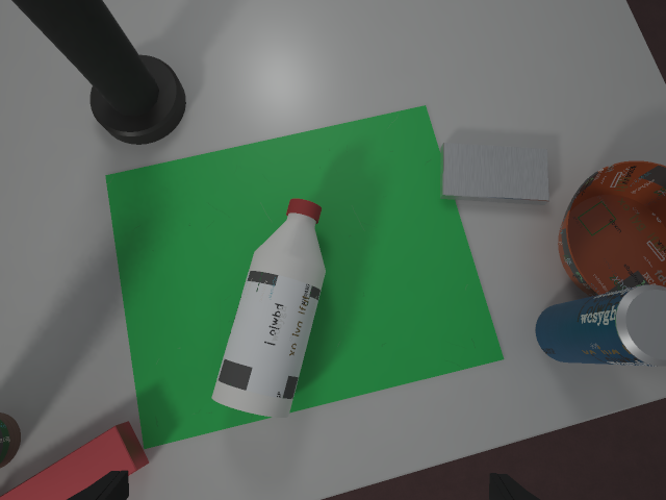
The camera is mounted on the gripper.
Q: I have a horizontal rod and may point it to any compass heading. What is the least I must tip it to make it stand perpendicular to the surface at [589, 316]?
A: 0 deg
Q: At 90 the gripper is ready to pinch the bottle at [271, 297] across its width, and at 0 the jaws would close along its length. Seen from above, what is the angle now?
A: 76 deg
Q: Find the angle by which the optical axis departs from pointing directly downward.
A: 12 deg
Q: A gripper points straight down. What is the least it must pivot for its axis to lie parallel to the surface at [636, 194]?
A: 21 deg
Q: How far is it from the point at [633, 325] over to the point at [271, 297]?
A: 25.4cm
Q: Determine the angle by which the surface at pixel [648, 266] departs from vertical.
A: 90 deg
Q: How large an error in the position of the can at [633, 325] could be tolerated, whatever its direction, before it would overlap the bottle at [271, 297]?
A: 19.8cm
